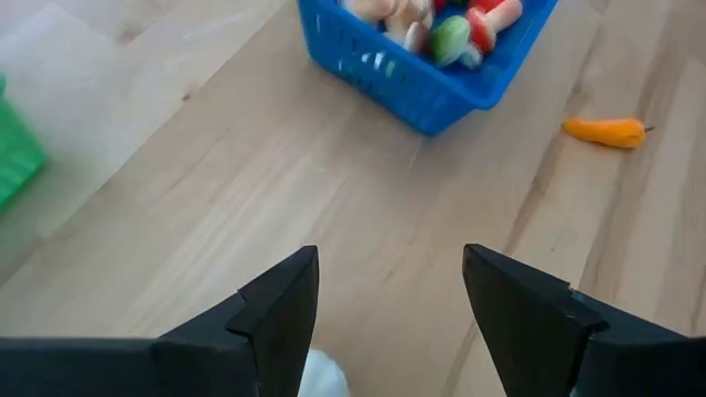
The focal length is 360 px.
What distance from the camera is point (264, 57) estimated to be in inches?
8.11

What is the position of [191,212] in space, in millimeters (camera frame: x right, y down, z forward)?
(-79, 5, 171)

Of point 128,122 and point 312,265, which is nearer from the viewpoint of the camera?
point 312,265

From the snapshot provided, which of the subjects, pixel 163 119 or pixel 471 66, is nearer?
pixel 163 119

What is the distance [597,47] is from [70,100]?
33.9 centimetres

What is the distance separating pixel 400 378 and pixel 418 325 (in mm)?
25

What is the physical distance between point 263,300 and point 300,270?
0.02 metres

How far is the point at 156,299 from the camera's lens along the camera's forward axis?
0.16m

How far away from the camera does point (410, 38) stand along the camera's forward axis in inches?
7.80

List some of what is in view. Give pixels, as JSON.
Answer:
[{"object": "blue basket", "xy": [429, 66]}]

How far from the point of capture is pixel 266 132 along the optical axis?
0.19 m

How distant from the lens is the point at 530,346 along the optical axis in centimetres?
7.1

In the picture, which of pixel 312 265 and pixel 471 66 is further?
pixel 471 66

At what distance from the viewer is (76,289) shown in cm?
15.2

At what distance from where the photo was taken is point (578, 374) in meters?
0.06

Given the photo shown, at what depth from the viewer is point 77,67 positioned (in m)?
0.18

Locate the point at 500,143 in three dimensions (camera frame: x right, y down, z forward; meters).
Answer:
(0.088, -0.036, 0.217)

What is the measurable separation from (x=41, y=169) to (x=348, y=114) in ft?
0.50
